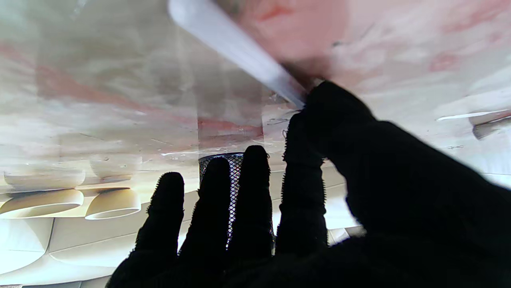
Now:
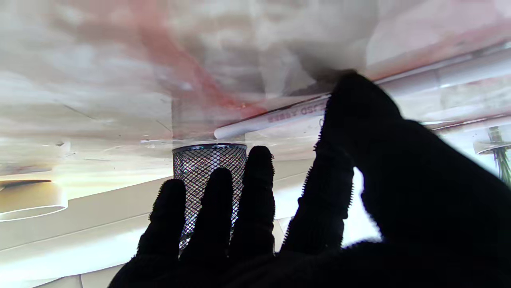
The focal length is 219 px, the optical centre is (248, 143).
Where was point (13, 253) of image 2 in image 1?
[104, 244]
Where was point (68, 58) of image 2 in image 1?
[49, 106]
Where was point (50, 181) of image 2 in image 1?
[129, 188]
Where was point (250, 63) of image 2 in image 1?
[161, 90]
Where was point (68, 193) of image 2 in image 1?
[141, 198]
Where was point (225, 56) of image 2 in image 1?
[137, 89]
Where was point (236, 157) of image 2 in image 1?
hidden
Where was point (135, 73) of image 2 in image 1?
[95, 108]
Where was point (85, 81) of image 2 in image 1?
[73, 117]
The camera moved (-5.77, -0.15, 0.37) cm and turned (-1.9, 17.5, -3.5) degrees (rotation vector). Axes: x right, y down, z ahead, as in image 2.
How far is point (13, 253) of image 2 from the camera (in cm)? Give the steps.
Same point in image 1: (104, 244)
Lens distortion: too large to triangulate
Estimated depth: about 34.3 cm
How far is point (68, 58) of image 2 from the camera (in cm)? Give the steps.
Same point in image 1: (49, 106)
Lens distortion: small
Corrected for the turn = (49, 106) rotated by (1.9, -17.5, 3.5) degrees = (-126, 59)
Parallax in x = -126 - 68 = -194 px
Pixels from centre = -126 - 248 = -374 px
Depth = (focal length * move right - pixels from centre * move ahead) / parallax = (219 * (-5.77) - (-374) * 0.37) / (-194) = (-1263.63 - (-138.38)) / (-194) = -1125.25 / (-194) = 5.8 cm
